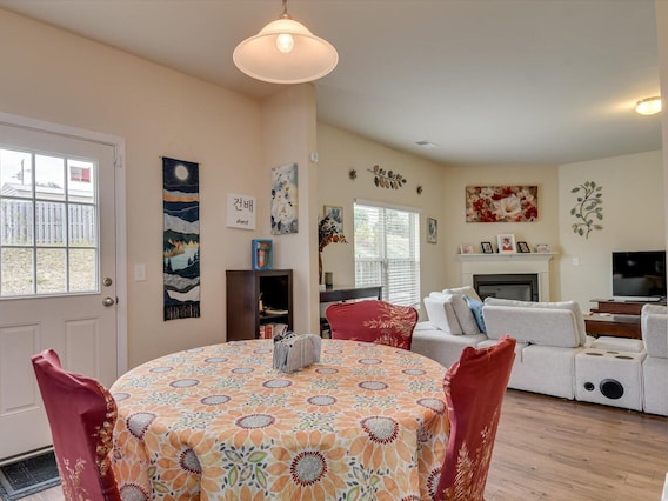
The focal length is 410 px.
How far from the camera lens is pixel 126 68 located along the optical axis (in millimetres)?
2871

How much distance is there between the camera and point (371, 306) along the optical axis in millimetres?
2332

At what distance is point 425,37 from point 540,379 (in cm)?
281

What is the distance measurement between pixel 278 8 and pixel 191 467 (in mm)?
2425

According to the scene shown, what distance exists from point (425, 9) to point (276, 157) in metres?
1.68

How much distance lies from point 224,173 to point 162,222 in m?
0.70

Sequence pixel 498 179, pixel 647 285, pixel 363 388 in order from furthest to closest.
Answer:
pixel 498 179
pixel 647 285
pixel 363 388

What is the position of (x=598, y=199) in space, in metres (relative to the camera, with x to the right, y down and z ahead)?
(4.05, -0.79, 6.46)

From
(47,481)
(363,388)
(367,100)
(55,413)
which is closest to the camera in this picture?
(55,413)

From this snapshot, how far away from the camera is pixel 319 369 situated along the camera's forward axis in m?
1.53

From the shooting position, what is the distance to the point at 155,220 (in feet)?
9.86

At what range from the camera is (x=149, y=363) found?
5.35ft

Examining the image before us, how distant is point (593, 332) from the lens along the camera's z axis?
15.0ft

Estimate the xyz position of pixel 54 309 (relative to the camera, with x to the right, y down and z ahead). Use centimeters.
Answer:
(-174, 37, 248)

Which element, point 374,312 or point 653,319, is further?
point 653,319

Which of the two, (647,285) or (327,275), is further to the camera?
(647,285)

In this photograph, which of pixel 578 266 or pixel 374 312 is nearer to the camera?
pixel 374 312

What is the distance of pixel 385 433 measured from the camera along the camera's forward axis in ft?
3.28

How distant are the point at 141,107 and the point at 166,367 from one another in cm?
218

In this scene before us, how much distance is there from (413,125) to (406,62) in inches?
61.2

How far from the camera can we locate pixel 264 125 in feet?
12.3

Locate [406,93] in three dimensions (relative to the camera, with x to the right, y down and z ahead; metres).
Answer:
(0.65, -1.42, 3.75)

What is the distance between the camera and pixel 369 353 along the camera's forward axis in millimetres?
1778
